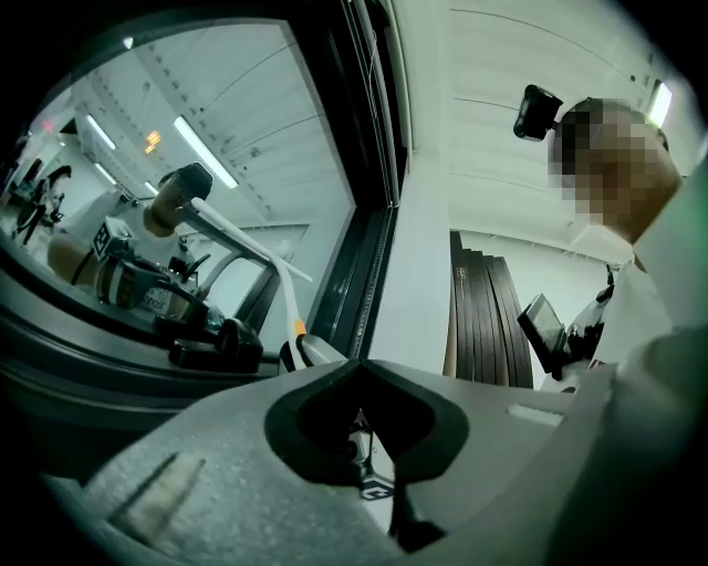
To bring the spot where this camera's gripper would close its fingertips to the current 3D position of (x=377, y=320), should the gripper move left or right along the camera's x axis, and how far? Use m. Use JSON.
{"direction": "right", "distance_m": 0.061}

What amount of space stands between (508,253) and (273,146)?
9.997 feet

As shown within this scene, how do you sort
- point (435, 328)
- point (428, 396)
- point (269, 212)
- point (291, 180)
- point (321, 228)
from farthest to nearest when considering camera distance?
point (269, 212) > point (291, 180) > point (321, 228) > point (435, 328) > point (428, 396)

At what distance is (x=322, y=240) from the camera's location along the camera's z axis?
74.1 centimetres

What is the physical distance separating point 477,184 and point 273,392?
2097 mm

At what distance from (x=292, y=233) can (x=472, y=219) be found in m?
2.560

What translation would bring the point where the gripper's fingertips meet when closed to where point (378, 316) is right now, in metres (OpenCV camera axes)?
(0.065, 0.072, 0.447)

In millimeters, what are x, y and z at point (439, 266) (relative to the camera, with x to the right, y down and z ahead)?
(317, -50, 605)

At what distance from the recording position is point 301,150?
150.8cm

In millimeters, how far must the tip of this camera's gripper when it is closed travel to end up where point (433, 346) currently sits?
473

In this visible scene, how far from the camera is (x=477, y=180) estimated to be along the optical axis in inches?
52.33

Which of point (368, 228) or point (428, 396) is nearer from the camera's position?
point (428, 396)

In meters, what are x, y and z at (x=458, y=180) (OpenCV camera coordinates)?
(1.038, -1.022, 1.414)

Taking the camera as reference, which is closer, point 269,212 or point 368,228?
point 368,228

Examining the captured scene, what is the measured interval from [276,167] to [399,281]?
218.3cm

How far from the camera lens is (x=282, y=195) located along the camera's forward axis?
7.147ft

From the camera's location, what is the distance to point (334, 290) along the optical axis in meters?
0.592

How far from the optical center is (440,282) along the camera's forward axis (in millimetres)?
579

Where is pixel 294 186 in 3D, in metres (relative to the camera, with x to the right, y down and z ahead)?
(-0.837, -1.257, 1.989)

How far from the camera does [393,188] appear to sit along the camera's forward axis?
2.189 feet

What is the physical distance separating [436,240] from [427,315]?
0.328m

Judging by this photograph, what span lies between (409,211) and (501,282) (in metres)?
0.582

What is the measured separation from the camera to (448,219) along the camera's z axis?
27.68 inches

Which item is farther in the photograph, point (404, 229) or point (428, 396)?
point (404, 229)

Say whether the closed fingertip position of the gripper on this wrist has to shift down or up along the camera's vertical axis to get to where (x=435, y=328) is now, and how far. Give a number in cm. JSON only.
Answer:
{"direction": "down", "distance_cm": 10.9}

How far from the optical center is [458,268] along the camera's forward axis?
64.8cm

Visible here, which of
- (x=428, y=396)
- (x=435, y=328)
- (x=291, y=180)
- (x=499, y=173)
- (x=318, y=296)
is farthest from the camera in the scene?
(x=291, y=180)
